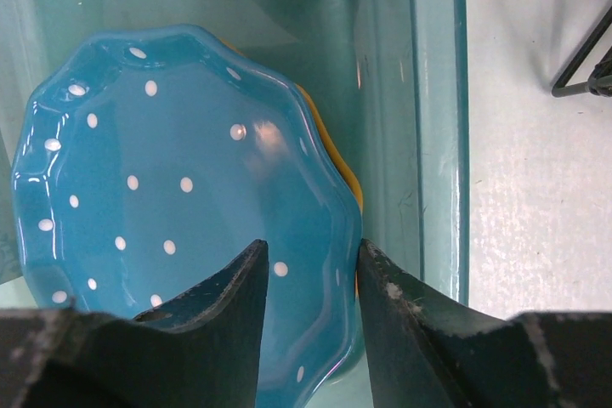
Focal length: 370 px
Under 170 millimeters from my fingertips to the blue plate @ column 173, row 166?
yes
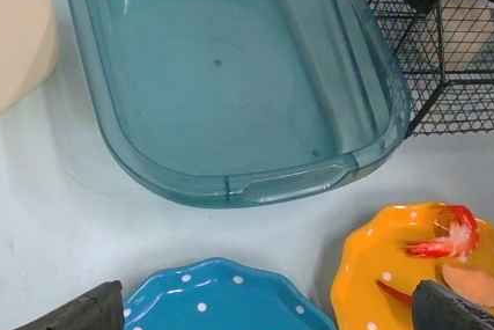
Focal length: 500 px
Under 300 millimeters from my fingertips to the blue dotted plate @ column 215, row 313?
yes
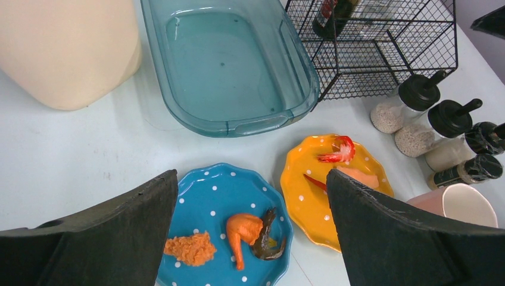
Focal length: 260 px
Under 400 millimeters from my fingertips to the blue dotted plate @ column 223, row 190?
yes
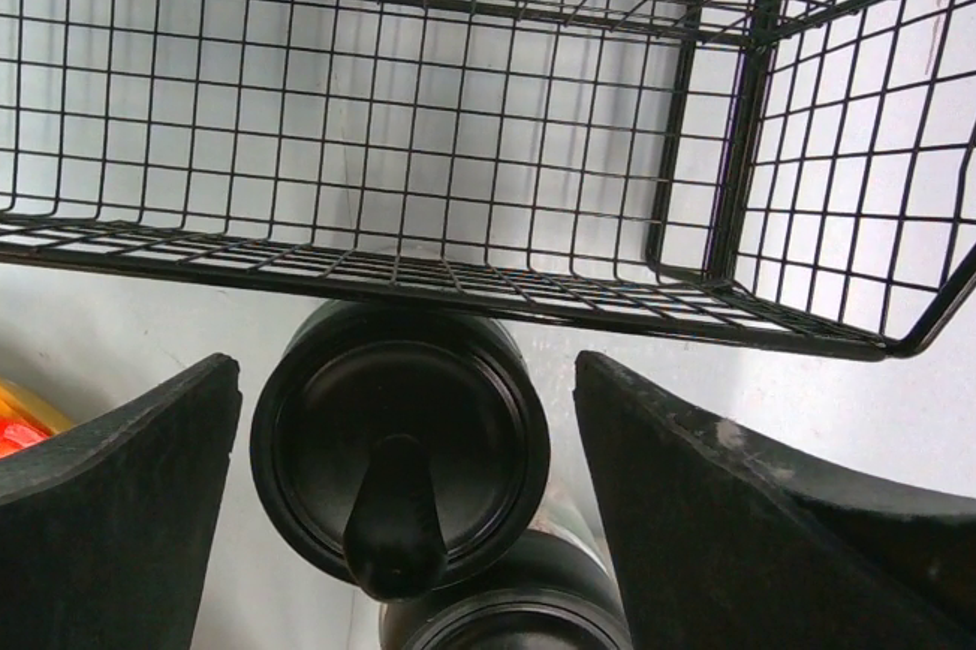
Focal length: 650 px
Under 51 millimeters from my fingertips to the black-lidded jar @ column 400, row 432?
yes
